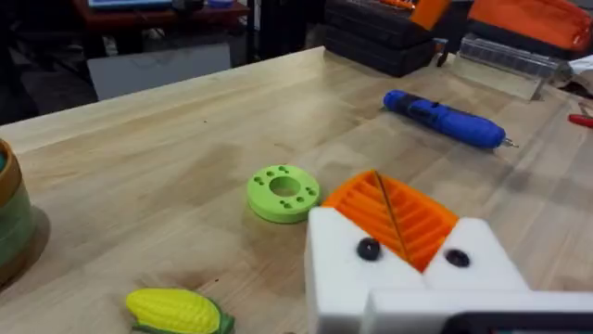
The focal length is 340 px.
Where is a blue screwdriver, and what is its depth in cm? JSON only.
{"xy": [466, 126], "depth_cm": 54.5}
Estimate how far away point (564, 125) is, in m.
0.66
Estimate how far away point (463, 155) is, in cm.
53.9
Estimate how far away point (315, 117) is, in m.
0.59
